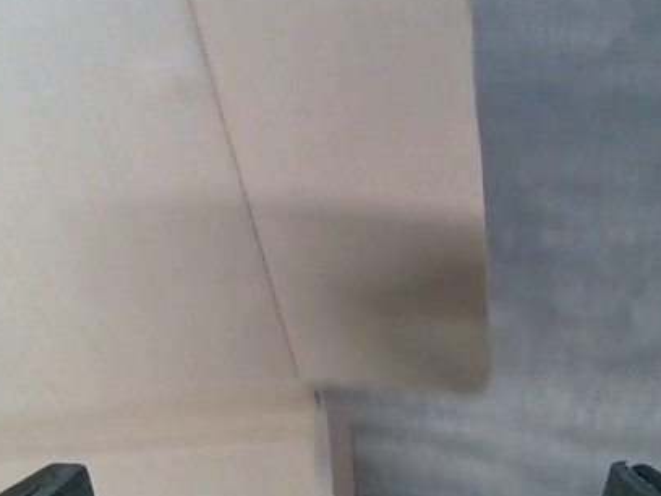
Q: Tell me the distance from the camera to point (x=626, y=185). (in mm)
A: Approximately 254 millimetres
Q: Could you estimate how far point (x=548, y=407) is from the camera? (in mm)
A: Approximately 228 millimetres
Q: depth from camera for point (x=217, y=430)
(in mm)
A: Approximately 245 millimetres
Q: Report the point-to-point distance between point (x=451, y=399) and point (x=548, y=407). (in mm)
A: Approximately 35 millimetres
Q: distance camera point (x=230, y=469)
(in mm)
A: Approximately 239 millimetres
Q: i need the depth for point (x=457, y=417)
(in mm)
A: Approximately 232 millimetres
